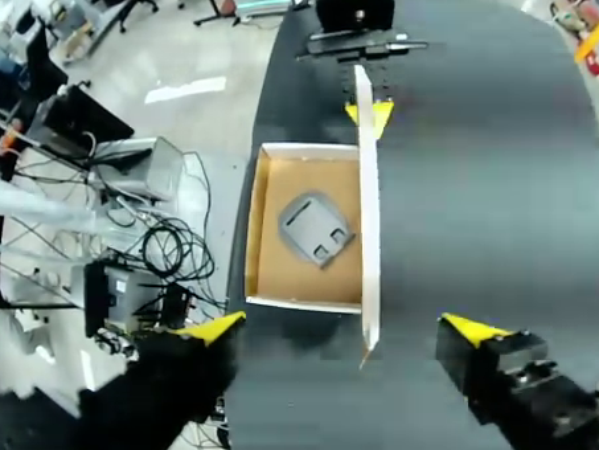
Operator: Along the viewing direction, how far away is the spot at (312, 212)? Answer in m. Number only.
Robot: 0.345
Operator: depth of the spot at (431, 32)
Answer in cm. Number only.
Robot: 38.4
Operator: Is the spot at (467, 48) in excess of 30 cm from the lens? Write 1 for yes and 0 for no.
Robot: 1
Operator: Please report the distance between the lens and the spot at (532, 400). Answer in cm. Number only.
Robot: 3.8
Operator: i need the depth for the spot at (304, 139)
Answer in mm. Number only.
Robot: 386
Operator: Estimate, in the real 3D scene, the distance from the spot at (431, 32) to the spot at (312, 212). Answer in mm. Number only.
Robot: 414
